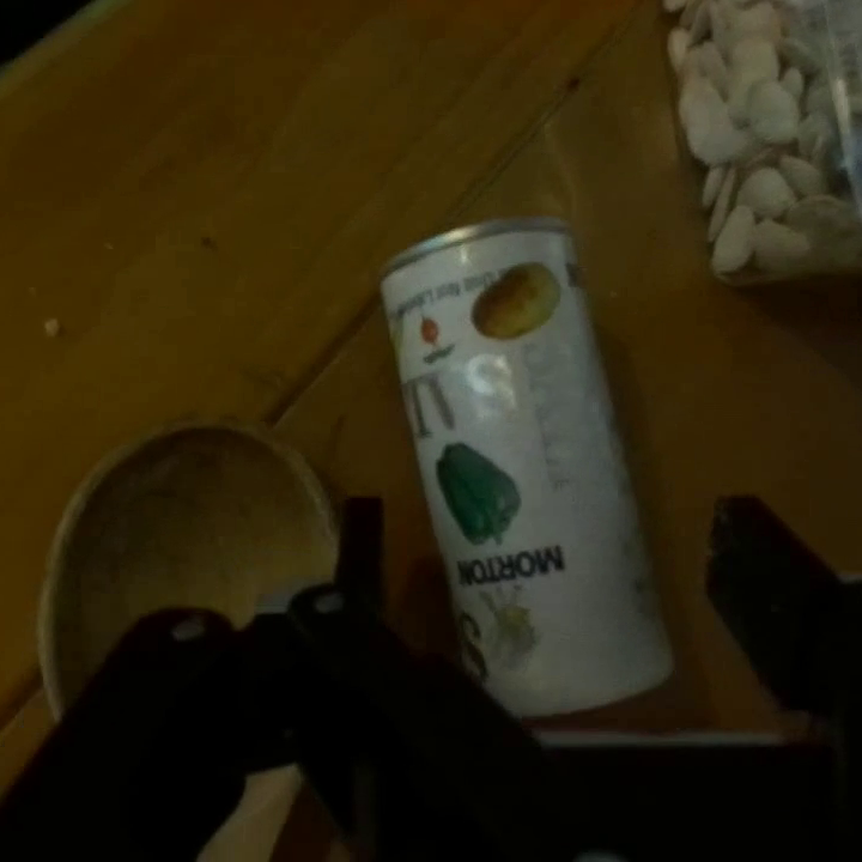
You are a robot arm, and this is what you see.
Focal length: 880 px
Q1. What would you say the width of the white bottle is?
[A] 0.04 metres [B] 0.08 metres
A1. A

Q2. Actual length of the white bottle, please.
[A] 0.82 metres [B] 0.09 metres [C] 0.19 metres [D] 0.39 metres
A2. B

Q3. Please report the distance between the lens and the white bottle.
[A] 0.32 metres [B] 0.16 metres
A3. B

